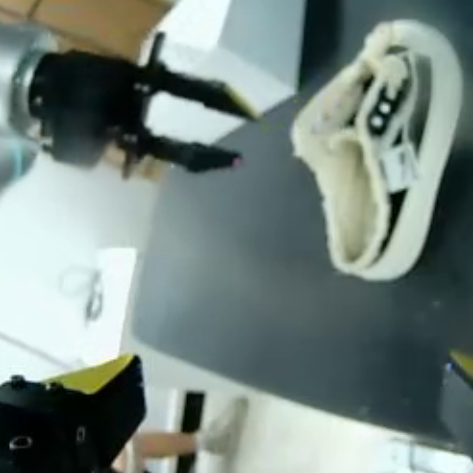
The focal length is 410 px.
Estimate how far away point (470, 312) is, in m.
0.295
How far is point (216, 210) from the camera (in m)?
0.635
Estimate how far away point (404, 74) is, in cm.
33.7
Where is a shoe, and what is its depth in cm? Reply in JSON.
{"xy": [383, 147], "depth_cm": 31.5}
